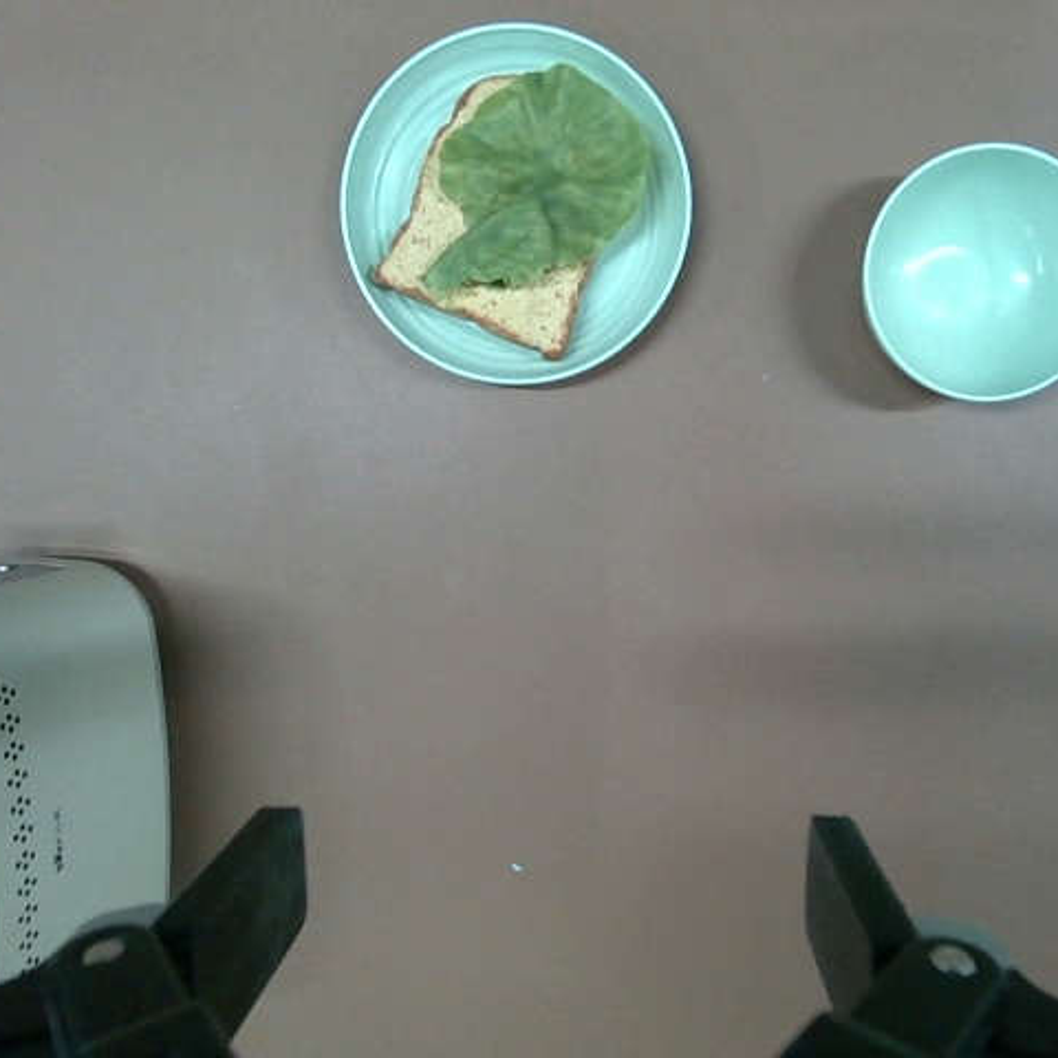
Since the toaster won't move, the blue plate seen at (635, 274) must go to the left in the image to meet it.
Sliding the toaster over to the blue plate seen at (635, 274) would move it in the image in this vertical direction: up.
